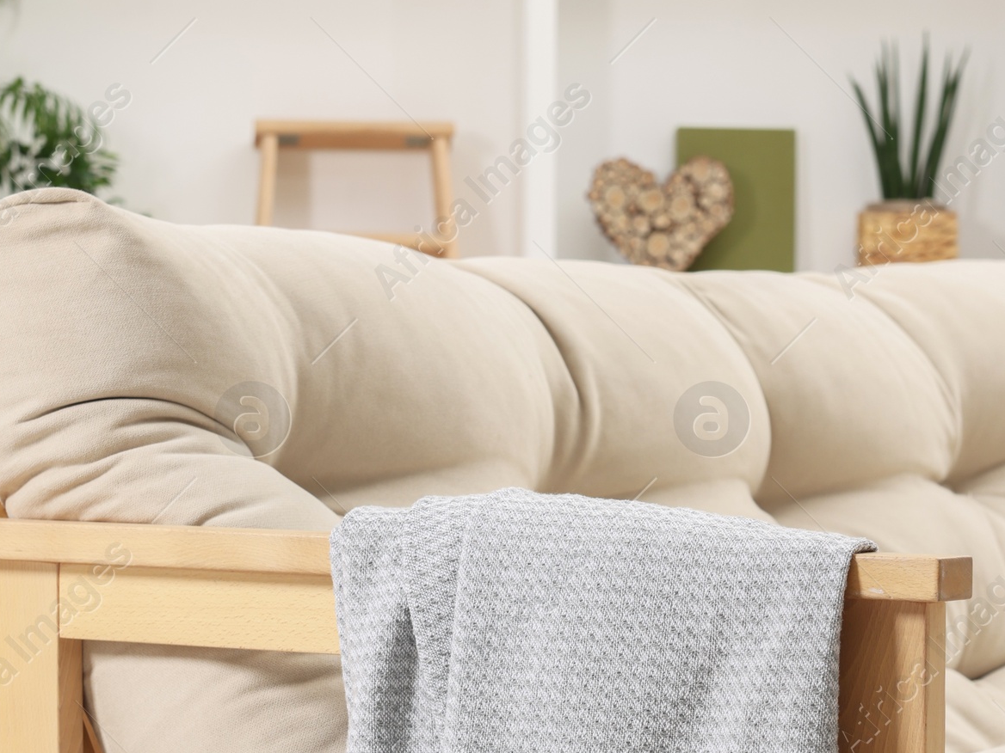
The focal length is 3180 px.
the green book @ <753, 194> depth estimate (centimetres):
416.6
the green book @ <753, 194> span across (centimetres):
15.7
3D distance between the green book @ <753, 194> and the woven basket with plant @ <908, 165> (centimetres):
20.5
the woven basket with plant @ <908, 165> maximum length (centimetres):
29.3
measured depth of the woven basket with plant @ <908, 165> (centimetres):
415.3
